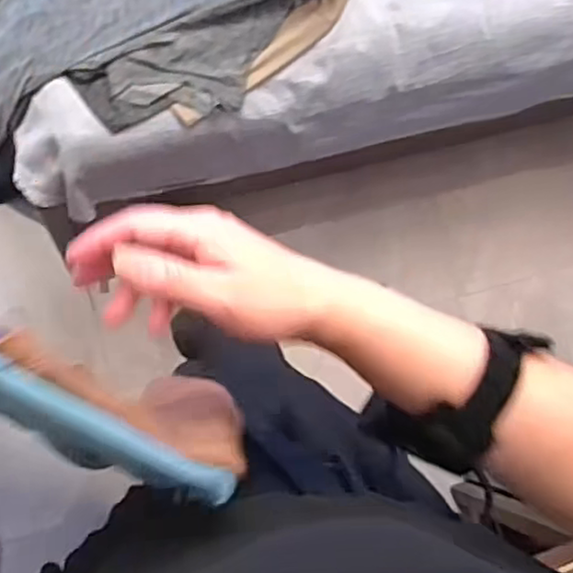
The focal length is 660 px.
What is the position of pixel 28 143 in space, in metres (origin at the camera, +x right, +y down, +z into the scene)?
(-0.365, -0.203, 0.877)

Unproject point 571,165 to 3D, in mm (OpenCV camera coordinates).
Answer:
(635, -281, 1561)

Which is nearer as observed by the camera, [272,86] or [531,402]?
[531,402]

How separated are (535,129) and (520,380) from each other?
1.279m

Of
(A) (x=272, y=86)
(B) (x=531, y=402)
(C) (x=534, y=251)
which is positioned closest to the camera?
(B) (x=531, y=402)

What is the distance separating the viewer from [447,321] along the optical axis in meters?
0.364

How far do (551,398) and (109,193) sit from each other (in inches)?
29.50

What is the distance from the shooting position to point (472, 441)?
1.203ft

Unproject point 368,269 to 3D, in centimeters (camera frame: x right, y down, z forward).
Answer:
(18.6, -4.6, 159.8)

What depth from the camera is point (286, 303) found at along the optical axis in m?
0.332

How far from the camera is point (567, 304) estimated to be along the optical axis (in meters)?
1.624

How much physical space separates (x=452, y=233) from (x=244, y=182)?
491 millimetres

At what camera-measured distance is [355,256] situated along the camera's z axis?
1.605 m

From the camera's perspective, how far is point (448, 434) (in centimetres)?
36.9

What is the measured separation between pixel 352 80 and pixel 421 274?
726 mm

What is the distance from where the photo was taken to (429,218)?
5.062ft

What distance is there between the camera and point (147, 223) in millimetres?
348

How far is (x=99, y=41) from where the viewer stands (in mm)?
773

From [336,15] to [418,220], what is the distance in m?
0.739

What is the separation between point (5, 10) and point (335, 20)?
455 mm

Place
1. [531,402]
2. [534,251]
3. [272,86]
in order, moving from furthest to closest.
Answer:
[534,251]
[272,86]
[531,402]

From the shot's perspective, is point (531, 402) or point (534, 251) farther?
point (534, 251)
